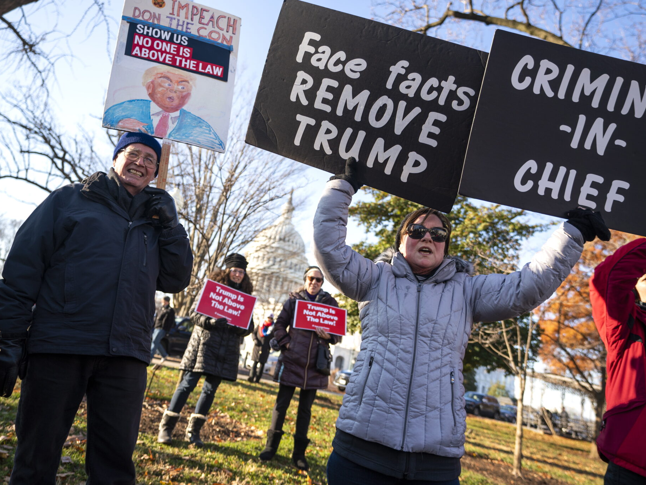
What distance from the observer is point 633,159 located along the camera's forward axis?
255 cm

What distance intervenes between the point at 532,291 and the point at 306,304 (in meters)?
3.70

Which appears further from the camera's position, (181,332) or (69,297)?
(181,332)

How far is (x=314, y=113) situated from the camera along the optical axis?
8.47ft

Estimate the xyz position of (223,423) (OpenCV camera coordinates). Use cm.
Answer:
(-142, 259, 699)

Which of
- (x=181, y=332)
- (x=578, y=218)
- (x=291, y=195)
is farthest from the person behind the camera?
(x=181, y=332)

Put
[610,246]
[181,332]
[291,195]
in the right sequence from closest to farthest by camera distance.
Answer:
[610,246] < [291,195] < [181,332]

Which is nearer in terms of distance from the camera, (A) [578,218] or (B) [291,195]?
(A) [578,218]

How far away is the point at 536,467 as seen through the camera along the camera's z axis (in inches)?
385

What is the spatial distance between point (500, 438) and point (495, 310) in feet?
49.3

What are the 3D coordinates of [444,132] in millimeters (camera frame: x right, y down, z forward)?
(656, -595, 2633)

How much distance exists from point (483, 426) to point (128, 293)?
1969 cm

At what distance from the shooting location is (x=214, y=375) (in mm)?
5107

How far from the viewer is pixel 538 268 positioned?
2200 mm

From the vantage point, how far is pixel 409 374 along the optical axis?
2148 millimetres

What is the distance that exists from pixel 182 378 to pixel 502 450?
9221 mm

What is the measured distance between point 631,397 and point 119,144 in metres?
3.31

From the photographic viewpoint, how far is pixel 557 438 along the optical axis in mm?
21977

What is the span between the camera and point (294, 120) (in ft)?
8.44

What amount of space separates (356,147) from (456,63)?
75 cm

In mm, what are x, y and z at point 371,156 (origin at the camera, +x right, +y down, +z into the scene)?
(252, -449, 2557)

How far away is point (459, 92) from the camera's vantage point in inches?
105

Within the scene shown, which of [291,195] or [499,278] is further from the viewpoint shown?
[291,195]
